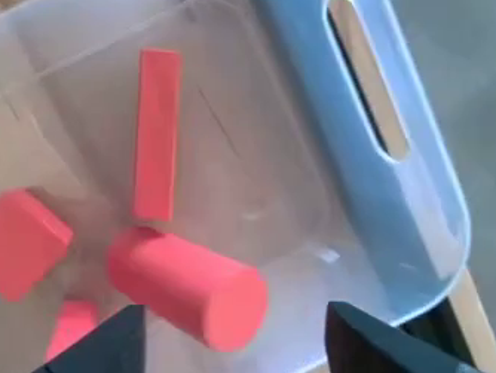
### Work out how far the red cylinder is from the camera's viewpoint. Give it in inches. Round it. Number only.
6

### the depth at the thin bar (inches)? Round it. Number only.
7

